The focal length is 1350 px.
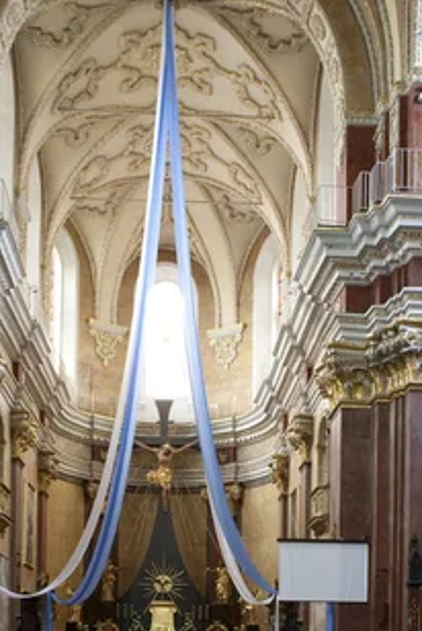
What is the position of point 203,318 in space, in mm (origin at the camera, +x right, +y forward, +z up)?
(-175, 33061, -81)

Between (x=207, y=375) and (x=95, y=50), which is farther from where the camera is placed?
(x=207, y=375)

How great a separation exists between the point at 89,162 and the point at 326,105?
278 inches

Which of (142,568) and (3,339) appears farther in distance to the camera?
(142,568)

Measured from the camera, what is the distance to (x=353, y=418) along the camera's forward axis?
60.8ft

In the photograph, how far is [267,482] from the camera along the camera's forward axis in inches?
1182

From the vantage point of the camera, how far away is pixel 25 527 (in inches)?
1002

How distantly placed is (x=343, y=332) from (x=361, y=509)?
2423 mm

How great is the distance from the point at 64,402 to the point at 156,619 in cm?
559

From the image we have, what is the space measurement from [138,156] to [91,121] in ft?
7.65

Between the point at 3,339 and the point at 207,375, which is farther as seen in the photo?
the point at 207,375

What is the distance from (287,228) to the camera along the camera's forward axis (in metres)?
27.3

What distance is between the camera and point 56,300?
101ft

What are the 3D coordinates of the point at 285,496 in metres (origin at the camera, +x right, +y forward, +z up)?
(1.51, 27.07, -3.65)

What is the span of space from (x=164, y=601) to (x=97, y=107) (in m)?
10.2

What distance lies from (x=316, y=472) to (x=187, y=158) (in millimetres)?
8987

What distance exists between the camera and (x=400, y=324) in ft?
56.6

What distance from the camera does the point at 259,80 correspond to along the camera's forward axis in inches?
935

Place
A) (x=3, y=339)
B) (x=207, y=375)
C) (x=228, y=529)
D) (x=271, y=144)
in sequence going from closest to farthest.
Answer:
1. (x=228, y=529)
2. (x=3, y=339)
3. (x=271, y=144)
4. (x=207, y=375)

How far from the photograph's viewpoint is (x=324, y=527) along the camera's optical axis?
20626mm

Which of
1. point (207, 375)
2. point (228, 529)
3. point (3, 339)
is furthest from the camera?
point (207, 375)

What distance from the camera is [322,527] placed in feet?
68.1

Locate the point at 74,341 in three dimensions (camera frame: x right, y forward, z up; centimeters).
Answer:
(-325, 3223, -61)
